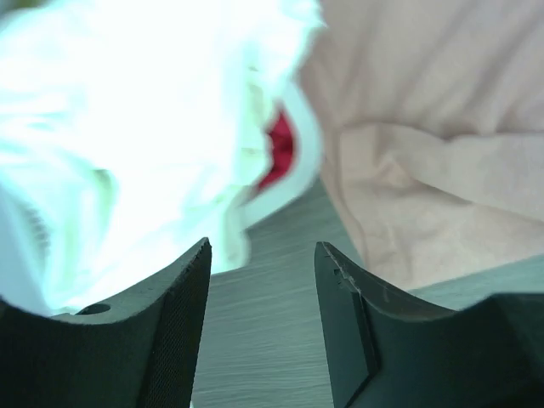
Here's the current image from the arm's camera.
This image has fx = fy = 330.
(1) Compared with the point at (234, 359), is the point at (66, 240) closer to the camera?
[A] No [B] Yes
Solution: B
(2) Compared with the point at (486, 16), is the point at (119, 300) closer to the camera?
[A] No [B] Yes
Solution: B
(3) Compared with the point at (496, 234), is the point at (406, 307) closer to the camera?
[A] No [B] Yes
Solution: B
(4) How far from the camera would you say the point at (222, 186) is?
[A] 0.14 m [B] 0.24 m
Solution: B
